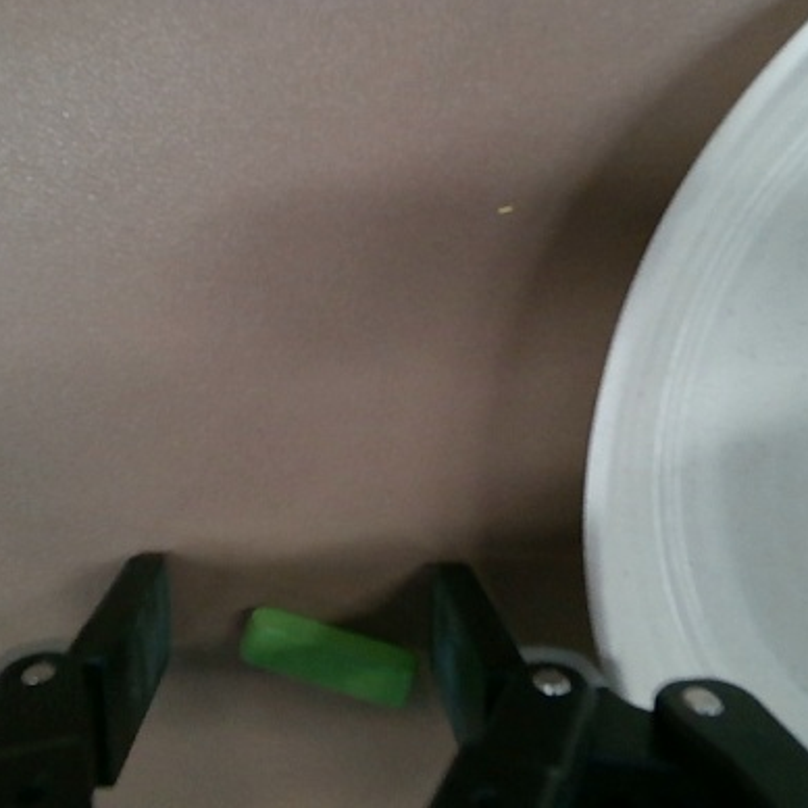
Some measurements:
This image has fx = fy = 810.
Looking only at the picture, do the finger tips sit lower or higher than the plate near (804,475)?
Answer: lower
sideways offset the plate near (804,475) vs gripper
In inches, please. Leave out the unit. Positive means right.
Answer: 3.4
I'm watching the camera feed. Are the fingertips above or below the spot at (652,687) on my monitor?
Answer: above
